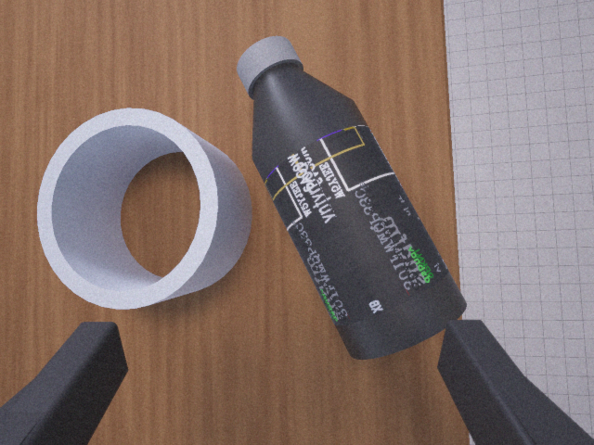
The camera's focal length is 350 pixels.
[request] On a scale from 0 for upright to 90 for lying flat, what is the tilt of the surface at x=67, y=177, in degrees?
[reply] 0
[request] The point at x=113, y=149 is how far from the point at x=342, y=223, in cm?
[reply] 12.9
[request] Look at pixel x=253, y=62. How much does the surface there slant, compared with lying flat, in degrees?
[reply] 19
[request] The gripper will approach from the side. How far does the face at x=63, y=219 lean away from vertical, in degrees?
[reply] 0
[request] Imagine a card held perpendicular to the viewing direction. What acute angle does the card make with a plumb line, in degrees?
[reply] 79
